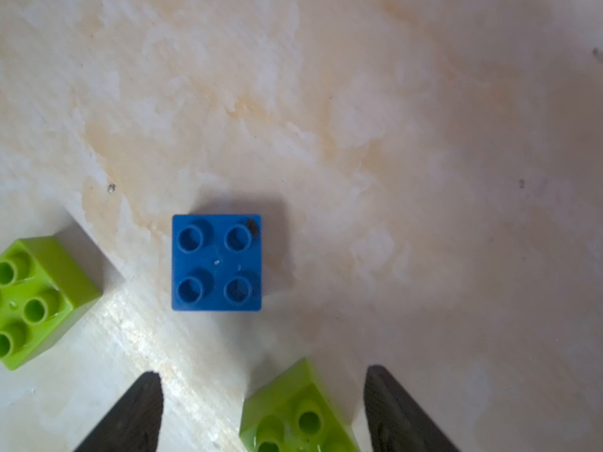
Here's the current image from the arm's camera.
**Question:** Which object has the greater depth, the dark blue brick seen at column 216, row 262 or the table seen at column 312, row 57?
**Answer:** The table

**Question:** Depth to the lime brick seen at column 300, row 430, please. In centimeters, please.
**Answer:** 10.2 cm

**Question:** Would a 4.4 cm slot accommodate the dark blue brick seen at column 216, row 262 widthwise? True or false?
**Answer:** True

